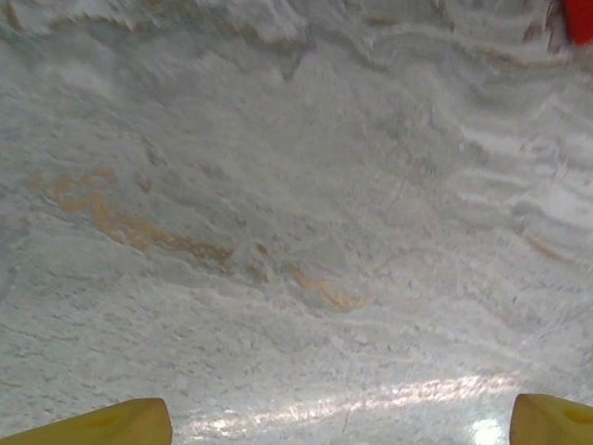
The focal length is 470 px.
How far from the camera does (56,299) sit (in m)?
0.165

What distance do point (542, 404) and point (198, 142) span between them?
0.135 meters

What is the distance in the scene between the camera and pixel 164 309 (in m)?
0.170

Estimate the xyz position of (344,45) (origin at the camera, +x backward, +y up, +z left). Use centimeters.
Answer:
(-17.6, 6.6, -1.8)

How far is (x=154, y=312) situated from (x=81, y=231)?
0.123 ft

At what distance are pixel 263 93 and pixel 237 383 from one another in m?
0.108

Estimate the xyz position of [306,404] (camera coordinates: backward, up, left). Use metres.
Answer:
(-0.177, -0.071, -0.004)

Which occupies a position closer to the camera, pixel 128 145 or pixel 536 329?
pixel 128 145

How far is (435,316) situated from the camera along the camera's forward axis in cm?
18.4

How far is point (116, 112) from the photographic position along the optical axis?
0.545ft

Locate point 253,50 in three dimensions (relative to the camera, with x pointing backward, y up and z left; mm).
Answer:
(-172, 62, 15)

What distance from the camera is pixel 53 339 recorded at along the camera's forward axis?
0.165 metres

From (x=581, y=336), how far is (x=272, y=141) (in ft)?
0.516

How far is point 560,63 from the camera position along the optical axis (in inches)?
7.40

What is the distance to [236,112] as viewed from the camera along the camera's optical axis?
172mm

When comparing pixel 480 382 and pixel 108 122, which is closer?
pixel 108 122

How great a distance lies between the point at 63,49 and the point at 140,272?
3.10 inches

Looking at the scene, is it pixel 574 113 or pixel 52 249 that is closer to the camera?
pixel 52 249

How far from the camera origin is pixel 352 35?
17.6 centimetres

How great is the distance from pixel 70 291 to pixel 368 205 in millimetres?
111

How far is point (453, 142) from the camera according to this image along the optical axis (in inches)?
7.19
